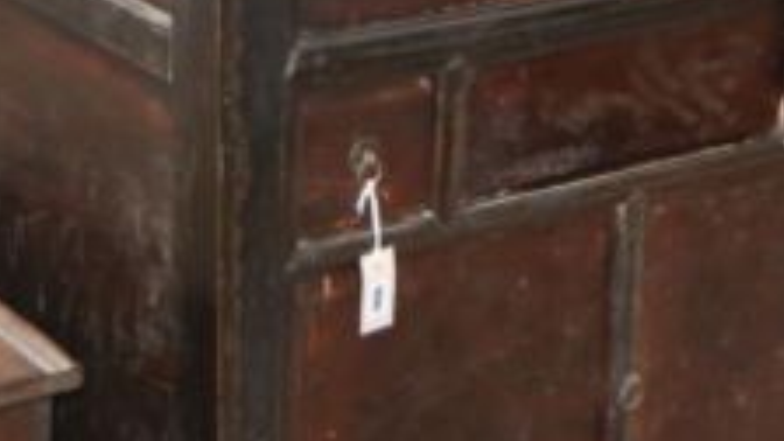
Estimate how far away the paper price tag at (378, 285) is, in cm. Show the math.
Opposite edges: (378, 246), (376, 333)
True size ≈ 8.1 cm
Apparent size = √((378 - 376)² + (333 - 246)²) = 87 px
Focal length ≈ 2200 px
Depth = focal length × true size / apparent size = 2200 × 8.1 / 87 = 204.8 cm
